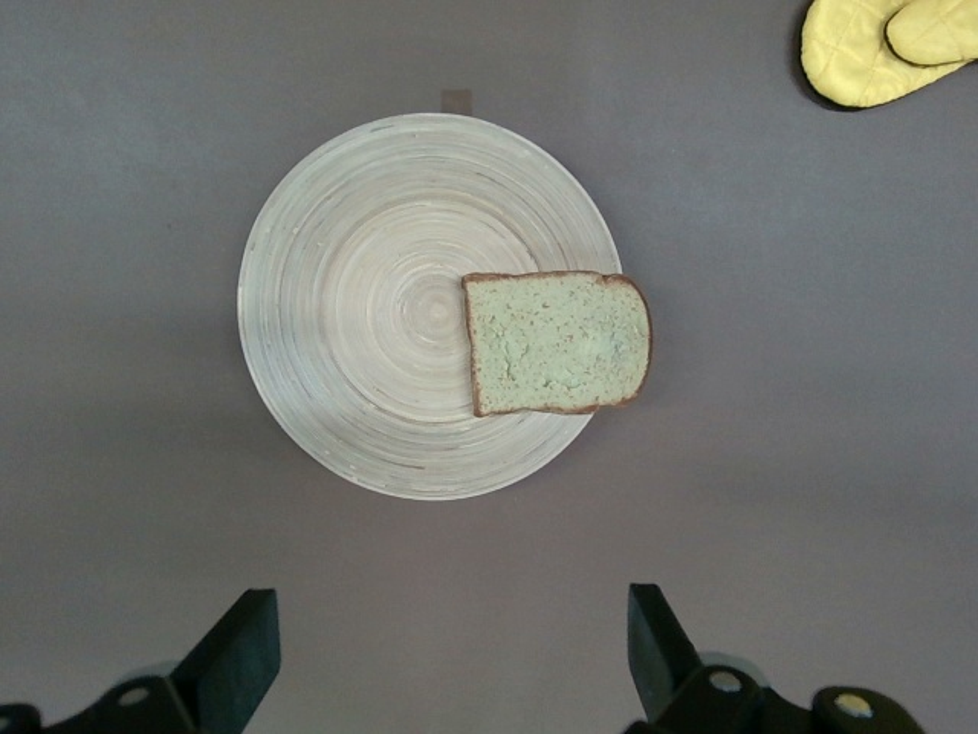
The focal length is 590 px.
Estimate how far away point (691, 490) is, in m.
0.536
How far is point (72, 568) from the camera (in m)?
0.545
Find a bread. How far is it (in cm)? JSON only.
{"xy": [561, 340], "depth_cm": 45.6}
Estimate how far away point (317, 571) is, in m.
0.549
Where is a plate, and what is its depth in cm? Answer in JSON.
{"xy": [413, 202], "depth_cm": 46.4}
